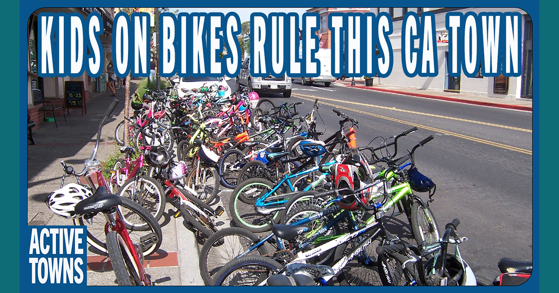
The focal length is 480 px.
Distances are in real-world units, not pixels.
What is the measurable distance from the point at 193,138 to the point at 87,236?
369cm

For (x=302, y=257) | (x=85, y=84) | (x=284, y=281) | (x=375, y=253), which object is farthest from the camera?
(x=85, y=84)

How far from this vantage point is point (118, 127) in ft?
35.8

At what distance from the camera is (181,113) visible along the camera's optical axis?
10641 mm

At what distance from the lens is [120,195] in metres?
5.60

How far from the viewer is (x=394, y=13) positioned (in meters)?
36.6

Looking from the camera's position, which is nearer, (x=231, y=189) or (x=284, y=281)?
(x=284, y=281)

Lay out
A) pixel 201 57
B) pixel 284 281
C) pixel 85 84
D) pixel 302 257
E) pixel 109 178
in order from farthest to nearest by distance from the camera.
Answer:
pixel 85 84 > pixel 201 57 > pixel 109 178 > pixel 302 257 > pixel 284 281

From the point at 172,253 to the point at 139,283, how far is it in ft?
4.06

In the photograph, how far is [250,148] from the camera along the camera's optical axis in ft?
25.4

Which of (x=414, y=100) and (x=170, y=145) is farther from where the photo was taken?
(x=414, y=100)

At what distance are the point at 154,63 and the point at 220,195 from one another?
23.5m

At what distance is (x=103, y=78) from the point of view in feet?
86.8

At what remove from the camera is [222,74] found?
7684 mm

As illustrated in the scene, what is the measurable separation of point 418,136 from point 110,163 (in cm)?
745

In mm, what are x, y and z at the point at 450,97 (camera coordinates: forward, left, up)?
(25094, -8856, 2525)

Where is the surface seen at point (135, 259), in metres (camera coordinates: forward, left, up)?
(3.81, 1.14, -0.89)

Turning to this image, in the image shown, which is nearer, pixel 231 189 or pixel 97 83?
pixel 231 189

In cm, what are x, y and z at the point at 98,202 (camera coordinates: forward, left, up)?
(372, 139, -43)

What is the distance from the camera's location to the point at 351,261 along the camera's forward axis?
4.02 meters

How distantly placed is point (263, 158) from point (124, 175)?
1.98 m

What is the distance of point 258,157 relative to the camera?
711 centimetres

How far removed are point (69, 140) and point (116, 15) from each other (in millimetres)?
4873
